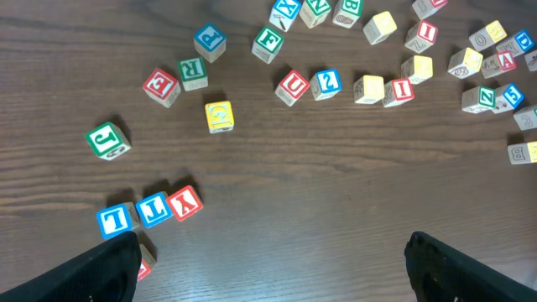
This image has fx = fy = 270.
Teleop here, how wide is the yellow cube @ (219, 111) so I can set the jaws in cm?

3.0 centimeters

